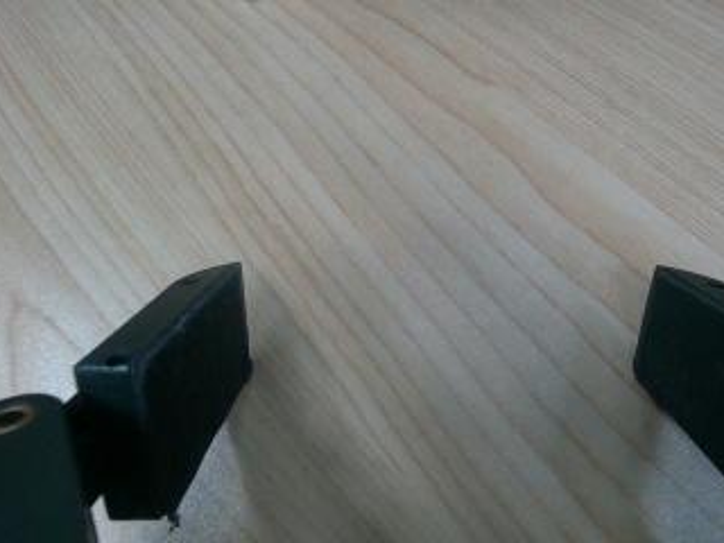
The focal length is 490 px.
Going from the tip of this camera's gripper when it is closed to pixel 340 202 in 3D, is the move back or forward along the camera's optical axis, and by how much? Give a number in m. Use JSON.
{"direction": "forward", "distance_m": 0.036}

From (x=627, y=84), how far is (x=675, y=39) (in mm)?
31

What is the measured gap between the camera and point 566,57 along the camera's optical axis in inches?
6.61

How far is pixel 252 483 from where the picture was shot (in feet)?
0.32

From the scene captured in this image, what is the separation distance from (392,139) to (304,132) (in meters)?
0.03

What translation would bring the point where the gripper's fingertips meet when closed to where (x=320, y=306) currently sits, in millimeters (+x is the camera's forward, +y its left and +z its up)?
(22, 27, -3)

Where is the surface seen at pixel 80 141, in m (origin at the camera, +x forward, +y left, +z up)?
(0.164, 0.091, 0.042)

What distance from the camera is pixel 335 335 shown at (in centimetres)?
12.9

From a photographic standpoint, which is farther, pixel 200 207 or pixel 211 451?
pixel 200 207

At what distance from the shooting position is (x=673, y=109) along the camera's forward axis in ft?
0.51

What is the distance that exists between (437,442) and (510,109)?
0.355ft

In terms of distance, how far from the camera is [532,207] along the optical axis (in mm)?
142

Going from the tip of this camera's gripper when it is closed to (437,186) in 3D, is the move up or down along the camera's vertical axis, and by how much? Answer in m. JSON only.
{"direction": "up", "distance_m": 0.032}

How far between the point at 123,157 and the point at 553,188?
0.13m

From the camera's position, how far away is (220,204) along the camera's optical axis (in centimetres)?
14.9

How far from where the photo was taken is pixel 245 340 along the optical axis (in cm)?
9.9

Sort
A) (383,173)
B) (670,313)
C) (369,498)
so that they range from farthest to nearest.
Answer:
1. (383,173)
2. (369,498)
3. (670,313)

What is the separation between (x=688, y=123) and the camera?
15.1 cm

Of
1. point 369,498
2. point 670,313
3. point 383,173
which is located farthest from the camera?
point 383,173

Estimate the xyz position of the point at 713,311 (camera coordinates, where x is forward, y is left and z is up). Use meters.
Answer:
(0.070, -0.053, -0.006)

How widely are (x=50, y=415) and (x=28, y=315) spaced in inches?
3.63

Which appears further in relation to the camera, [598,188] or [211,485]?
[598,188]

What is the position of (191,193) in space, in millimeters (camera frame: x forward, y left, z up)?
(152, 51, 24)

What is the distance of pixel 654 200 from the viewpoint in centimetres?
13.8

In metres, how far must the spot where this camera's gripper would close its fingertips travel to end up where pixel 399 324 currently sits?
0.02

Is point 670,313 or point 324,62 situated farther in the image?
point 324,62

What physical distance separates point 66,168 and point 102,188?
1.6cm
